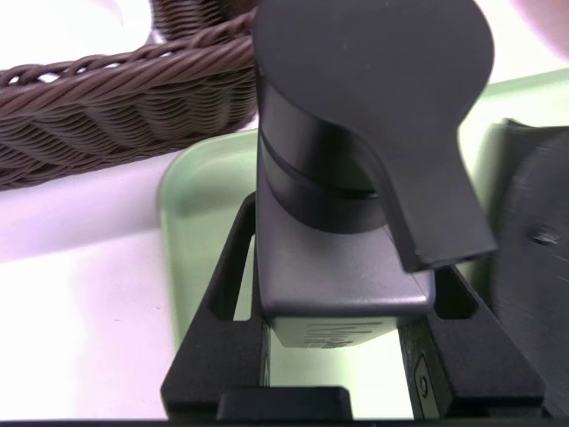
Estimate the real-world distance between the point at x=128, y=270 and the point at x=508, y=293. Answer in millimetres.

about 185 millimeters

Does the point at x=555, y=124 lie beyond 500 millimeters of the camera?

nope

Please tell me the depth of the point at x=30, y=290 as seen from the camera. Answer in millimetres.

about 204 millimeters

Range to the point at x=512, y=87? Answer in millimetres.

about 239 millimeters

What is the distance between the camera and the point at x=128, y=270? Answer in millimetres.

about 207 millimeters

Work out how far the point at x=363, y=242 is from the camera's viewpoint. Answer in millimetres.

about 86 millimeters

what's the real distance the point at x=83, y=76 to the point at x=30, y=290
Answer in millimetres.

about 133 millimeters

